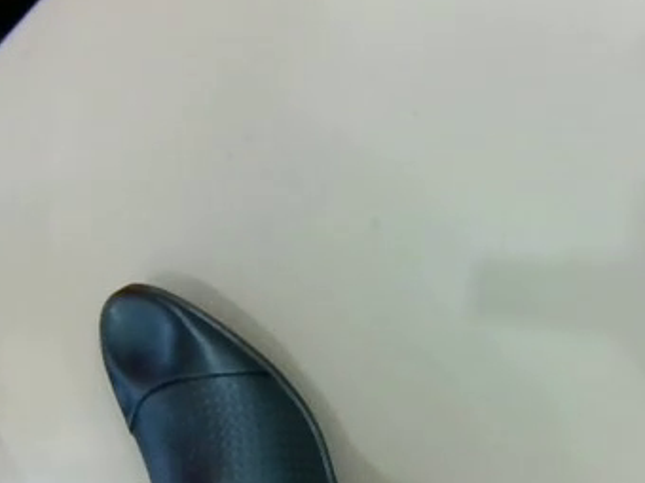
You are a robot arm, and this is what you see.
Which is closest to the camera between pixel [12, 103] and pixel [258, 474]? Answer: pixel [258, 474]
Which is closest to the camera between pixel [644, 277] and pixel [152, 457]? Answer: pixel [644, 277]
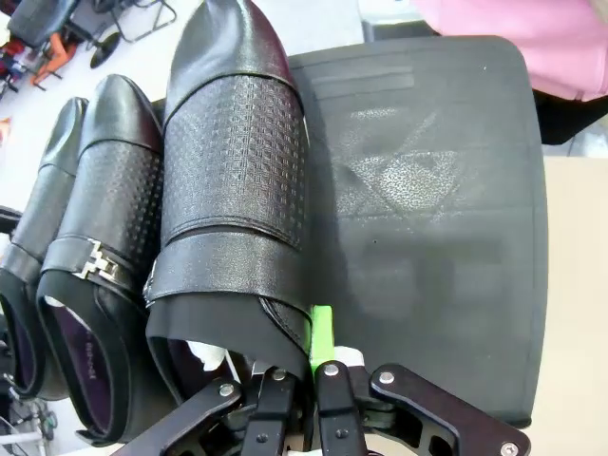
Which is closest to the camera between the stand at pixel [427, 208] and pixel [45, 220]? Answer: stand at pixel [427, 208]
